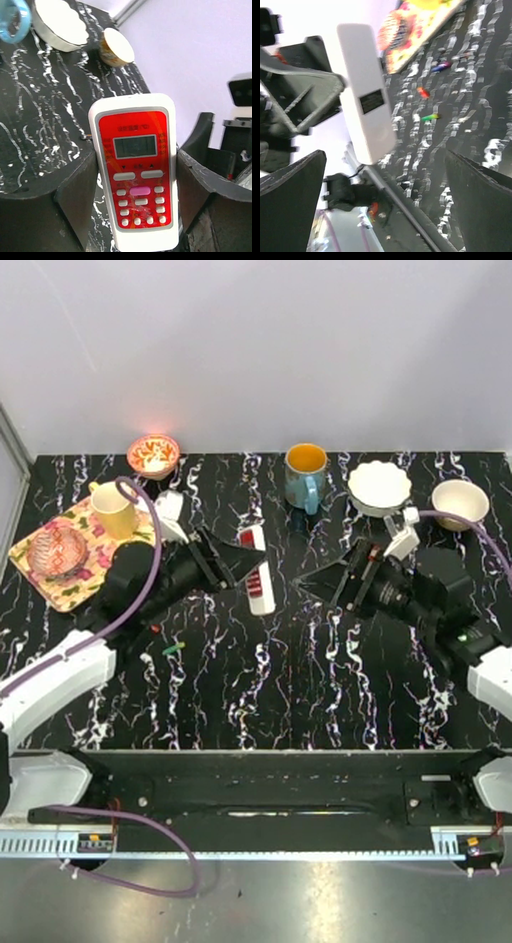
[request] Along the viewing direction, how far away is the remote control at (x=137, y=163)?
[reply] Approx. 5.1 in.
[request] Along the viewing direction, how far away is point (x=70, y=52)?
[reply] Approx. 20.8 in.
[request] Along the viewing direction, how far away is point (x=80, y=61)?
[reply] Approx. 21.3 in.
[request] Along the viewing direction, how far away is point (x=222, y=166)?
[reply] Approx. 10.1 in.
[request] Along the viewing direction, how far away is point (x=85, y=229)?
[reply] Approx. 4.3 in.
[request] Along the viewing direction, how far away is point (x=172, y=140)?
[reply] Approx. 4.9 in.
[request] is point (x=206, y=187) further away than 7.1 in from cam
[reply] Nope.
